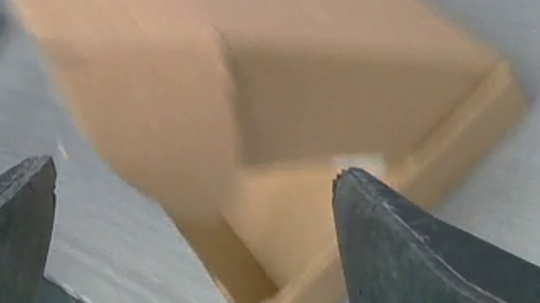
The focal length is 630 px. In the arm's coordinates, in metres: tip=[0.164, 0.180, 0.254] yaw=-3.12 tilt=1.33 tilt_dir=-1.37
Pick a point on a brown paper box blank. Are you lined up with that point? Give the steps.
Brown paper box blank: pixel (236, 53)
Spot straight below the gripper: (468, 283)
Error right in the image ~ -0.013 m
Error up in the image ~ 0.053 m
Image right, in the arm's axes = (cos(yaw), sin(yaw)) = (cos(-3.12), sin(-3.12)) = (-1.000, -0.022)
Image up, in the arm's axes = (-sin(yaw), cos(yaw)) = (0.022, -1.000)
Move = error right * image right + error up * image up = -0.013 * (-1.000, -0.022) + 0.053 * (0.022, -1.000) = (0.014, -0.053) m
New position = tip + move = (0.164, 0.180) + (0.014, -0.053) = (0.178, 0.127) m
Distance to move = sqrt(0.014**2 + (-0.053)**2) = 0.055 m
Lined up (within 0.02 m)? 0.055 >= 0.02, so no
